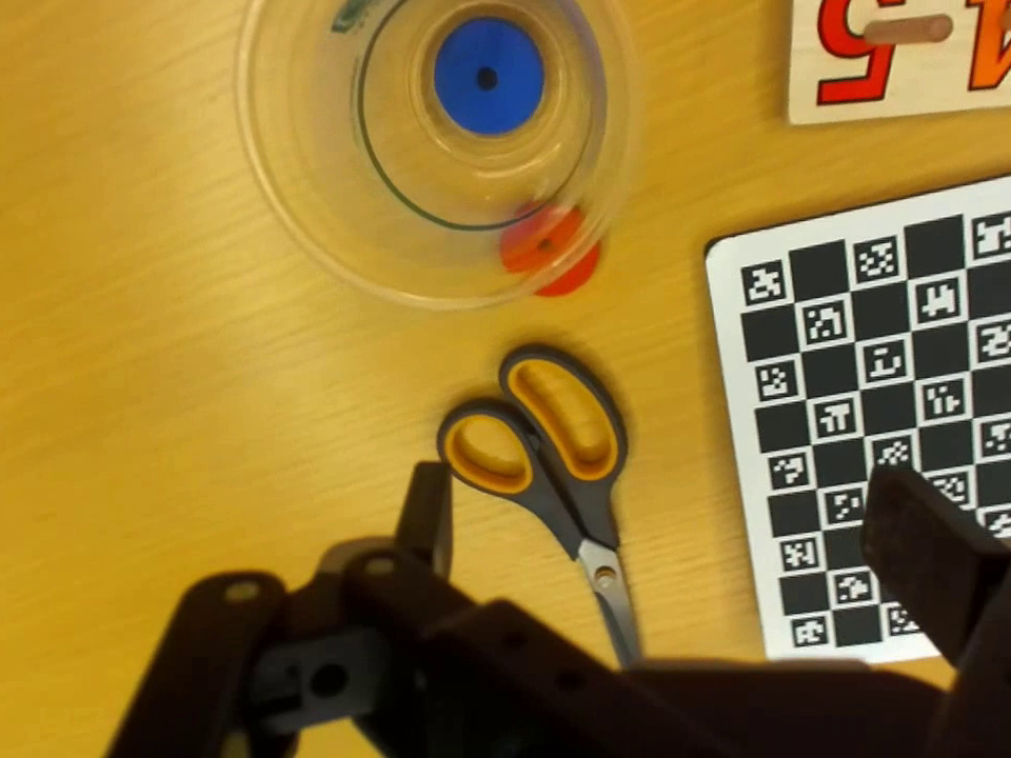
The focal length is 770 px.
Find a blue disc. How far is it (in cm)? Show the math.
Position in the image: (491, 66)
Edge pixels: (434, 76), (543, 76)
Apparent size = 543 - 434 = 109 px
True size ~ 3.7 cm
Distance = focal length * true size / apparent size = 770 * 3.7 / 109 = 26.1 cm
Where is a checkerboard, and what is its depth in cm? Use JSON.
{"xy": [949, 343], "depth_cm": 29.1}
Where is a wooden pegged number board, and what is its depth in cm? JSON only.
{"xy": [893, 56], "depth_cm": 25.1}
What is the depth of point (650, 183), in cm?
28.4
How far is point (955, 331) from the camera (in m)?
0.289
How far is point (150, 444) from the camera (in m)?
0.351
